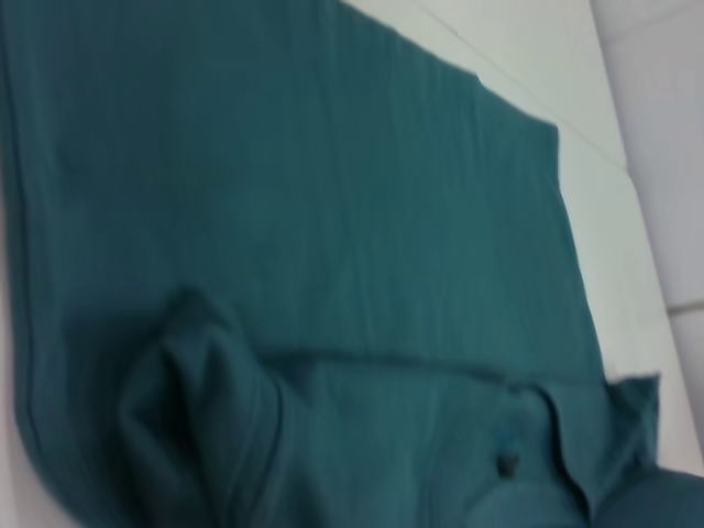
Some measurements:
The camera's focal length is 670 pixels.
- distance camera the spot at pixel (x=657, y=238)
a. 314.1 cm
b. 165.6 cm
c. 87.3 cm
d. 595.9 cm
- c. 87.3 cm
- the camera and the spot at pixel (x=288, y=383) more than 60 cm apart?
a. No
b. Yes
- a. No
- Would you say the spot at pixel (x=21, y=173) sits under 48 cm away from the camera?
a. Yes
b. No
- a. Yes
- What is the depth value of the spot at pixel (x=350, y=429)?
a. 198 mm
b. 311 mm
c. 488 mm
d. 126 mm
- b. 311 mm
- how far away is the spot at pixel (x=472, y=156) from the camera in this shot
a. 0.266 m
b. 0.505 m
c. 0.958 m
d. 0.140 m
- b. 0.505 m
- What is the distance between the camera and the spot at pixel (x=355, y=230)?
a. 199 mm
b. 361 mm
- b. 361 mm
